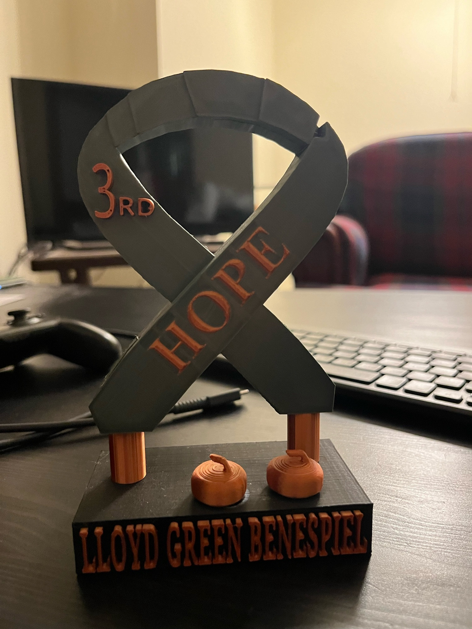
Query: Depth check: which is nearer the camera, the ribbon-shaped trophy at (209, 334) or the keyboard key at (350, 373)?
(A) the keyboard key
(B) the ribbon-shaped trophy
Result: (B) the ribbon-shaped trophy
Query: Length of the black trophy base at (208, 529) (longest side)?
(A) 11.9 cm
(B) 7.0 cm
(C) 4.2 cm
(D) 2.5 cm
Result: (A) 11.9 cm
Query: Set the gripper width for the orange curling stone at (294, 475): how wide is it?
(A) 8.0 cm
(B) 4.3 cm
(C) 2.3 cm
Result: (C) 2.3 cm
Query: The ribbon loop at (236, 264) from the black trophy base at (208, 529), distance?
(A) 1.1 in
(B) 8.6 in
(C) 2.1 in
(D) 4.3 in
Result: (D) 4.3 in
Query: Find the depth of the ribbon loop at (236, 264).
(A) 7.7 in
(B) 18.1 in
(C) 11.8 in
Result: (C) 11.8 in
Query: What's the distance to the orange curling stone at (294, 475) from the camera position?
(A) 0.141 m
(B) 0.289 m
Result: (B) 0.289 m
